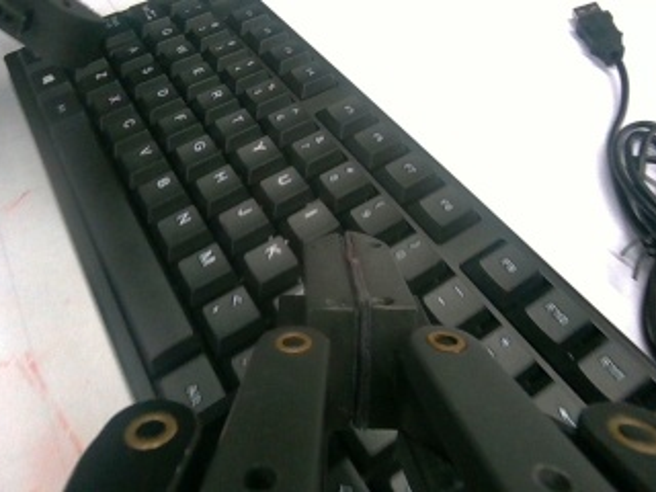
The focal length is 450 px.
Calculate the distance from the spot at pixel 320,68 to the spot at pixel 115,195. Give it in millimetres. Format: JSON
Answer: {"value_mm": 101}
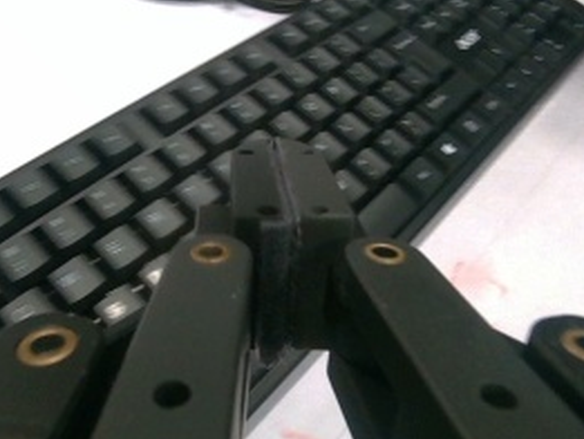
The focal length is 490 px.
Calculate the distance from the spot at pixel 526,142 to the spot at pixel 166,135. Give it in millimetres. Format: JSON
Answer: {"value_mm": 199}
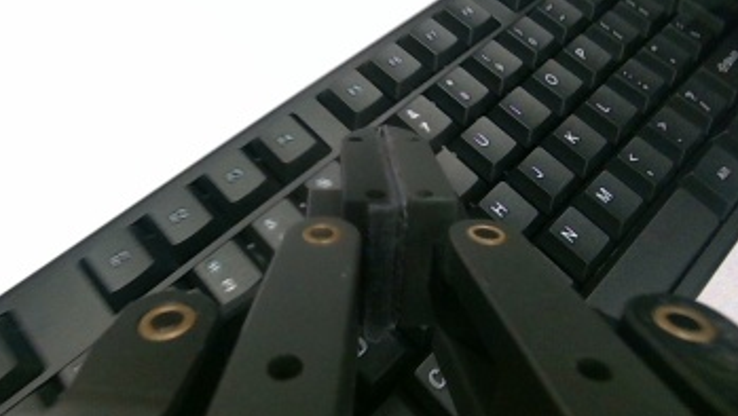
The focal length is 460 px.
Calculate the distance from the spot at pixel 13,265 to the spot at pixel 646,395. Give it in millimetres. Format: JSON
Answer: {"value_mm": 160}
